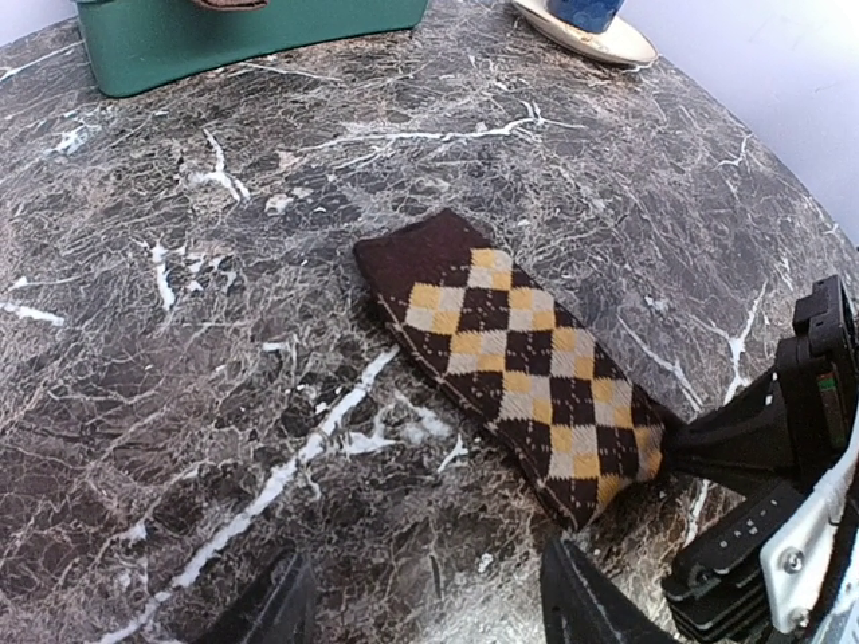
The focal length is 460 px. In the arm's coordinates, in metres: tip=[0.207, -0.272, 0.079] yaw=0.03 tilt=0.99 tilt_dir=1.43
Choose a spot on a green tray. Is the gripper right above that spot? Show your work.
Green tray: at (144, 43)
Going straight down, the gripper lands at: (382, 572)
Gap right in the image: about -0.172 m
Gap up in the image: about 0.266 m
Image right, in the arm's axes = (cos(yaw), sin(yaw)) = (cos(0.03), sin(0.03)) = (1.000, 0.030)
Image up, in the arm's axes = (-sin(yaw), cos(yaw)) = (-0.030, 1.000)
Move = gap right * image right + gap up * image up = -0.172 * (1.000, 0.030) + 0.266 * (-0.030, 1.000) = (-0.180, 0.261) m
Target = tip + move = (0.207, -0.272) + (-0.180, 0.261) = (0.027, -0.011) m
Distance to move = sqrt((-0.180)^2 + 0.261^2) = 0.317 m
Lined up (within 0.02 m)? 0.317 >= 0.02, so no
